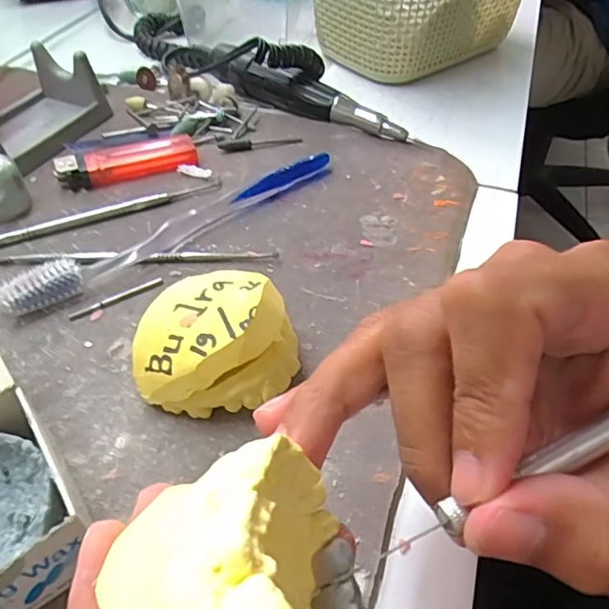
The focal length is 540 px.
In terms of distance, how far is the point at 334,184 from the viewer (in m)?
0.32

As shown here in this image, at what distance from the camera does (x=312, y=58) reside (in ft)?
1.17

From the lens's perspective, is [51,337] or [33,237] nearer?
[51,337]

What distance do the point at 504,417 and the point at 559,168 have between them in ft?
5.14

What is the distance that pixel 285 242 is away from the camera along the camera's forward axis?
27.8cm

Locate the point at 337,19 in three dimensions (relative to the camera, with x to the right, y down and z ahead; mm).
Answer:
(24, -209, 396)

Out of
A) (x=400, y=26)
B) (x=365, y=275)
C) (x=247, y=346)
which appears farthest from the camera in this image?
(x=400, y=26)

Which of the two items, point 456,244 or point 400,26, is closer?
point 456,244

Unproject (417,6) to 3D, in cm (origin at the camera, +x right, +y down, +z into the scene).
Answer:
(7.4, -19.5, 35.5)

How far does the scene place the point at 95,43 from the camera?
47.4 cm

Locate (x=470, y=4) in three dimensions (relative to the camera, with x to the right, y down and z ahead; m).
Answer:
(0.117, -0.212, 0.382)

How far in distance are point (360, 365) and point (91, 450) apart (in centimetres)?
11.8

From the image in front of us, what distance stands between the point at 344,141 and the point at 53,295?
0.20m

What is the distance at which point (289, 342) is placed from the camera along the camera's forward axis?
0.695 feet

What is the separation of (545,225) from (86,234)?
1.47m

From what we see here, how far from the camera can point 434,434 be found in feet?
0.40

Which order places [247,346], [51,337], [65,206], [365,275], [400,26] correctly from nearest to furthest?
[247,346] → [51,337] → [365,275] → [65,206] → [400,26]

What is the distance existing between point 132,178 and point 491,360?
0.860 ft

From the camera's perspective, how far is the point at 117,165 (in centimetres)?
31.5

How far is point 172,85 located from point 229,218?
0.14 m

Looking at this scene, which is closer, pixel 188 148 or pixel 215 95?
pixel 188 148

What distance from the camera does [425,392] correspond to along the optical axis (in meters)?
0.12

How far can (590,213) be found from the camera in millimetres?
1534
